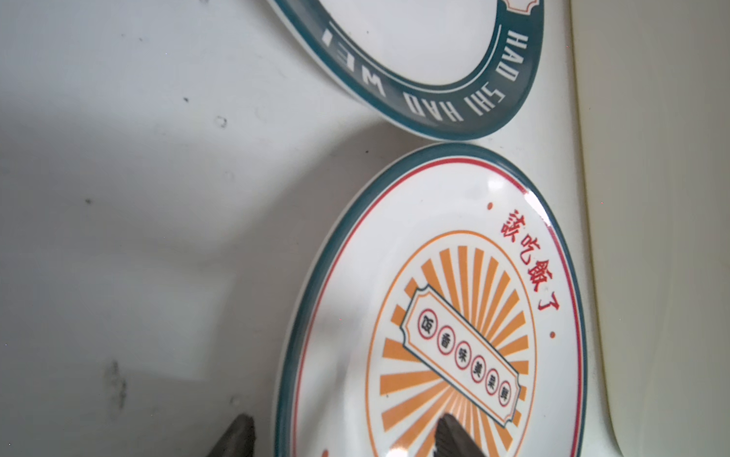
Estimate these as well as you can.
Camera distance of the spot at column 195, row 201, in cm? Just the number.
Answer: 8.7
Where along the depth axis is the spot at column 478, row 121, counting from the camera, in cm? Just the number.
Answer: 15.1
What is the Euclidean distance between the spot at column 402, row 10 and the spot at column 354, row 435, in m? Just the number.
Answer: 0.153
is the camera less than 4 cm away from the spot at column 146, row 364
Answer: nope
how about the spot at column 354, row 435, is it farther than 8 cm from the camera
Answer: yep
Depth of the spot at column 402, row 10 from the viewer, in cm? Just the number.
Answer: 14.1
